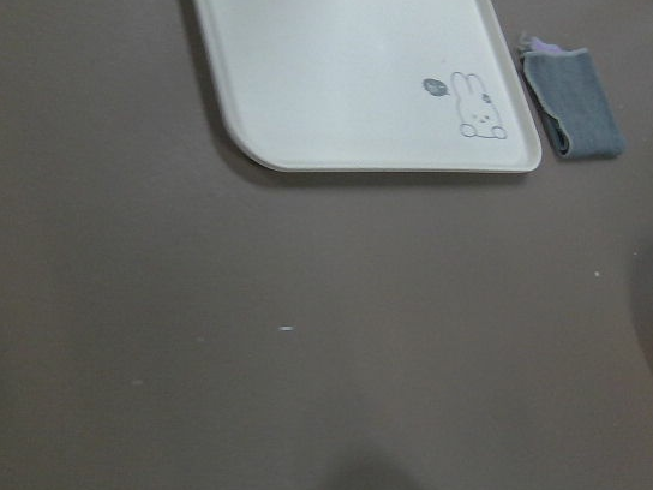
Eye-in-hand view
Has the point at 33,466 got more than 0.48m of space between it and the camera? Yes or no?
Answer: No.
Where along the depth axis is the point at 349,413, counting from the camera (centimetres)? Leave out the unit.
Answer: 31.6
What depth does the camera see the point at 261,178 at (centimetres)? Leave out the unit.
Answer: 33.8
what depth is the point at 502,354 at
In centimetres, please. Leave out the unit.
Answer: 39.9
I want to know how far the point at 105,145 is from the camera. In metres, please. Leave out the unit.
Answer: 0.292
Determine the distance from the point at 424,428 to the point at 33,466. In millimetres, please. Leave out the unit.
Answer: 213
